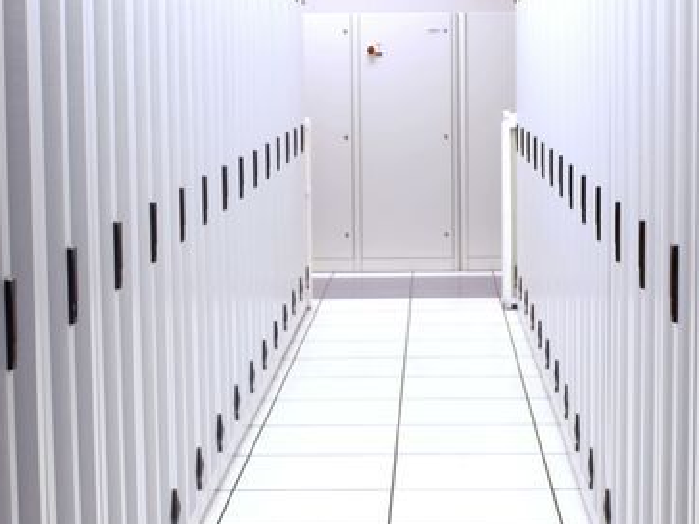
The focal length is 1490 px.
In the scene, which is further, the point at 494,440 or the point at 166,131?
the point at 494,440

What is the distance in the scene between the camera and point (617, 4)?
4.08 meters

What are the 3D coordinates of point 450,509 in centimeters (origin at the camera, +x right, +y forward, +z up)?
(36, 533, -89)

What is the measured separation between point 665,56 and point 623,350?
3.85 ft

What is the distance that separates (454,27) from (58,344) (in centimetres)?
848

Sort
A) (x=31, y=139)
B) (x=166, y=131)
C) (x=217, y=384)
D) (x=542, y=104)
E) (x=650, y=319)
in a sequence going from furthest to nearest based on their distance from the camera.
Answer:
(x=542, y=104) > (x=217, y=384) > (x=166, y=131) > (x=650, y=319) > (x=31, y=139)

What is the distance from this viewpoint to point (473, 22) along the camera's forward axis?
11304 millimetres

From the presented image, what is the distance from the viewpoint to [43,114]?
3.01 m

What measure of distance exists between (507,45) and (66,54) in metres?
8.41

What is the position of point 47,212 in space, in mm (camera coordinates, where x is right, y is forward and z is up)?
(-613, 3036, 101)

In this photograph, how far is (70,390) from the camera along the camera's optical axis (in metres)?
3.25

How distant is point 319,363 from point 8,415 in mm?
5380

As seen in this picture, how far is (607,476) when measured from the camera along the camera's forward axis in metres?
4.62

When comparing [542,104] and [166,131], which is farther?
[542,104]

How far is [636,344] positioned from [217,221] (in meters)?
2.15

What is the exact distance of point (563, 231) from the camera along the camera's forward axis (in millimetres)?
6105

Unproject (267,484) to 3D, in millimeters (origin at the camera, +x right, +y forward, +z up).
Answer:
(-311, 5699, -851)

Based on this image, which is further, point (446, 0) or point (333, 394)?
point (446, 0)

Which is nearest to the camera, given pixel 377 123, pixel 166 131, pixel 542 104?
pixel 166 131

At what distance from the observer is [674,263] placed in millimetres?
3138

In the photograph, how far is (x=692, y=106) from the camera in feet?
9.54

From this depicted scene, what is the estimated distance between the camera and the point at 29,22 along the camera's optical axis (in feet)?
9.48

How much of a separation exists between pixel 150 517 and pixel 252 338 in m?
2.58
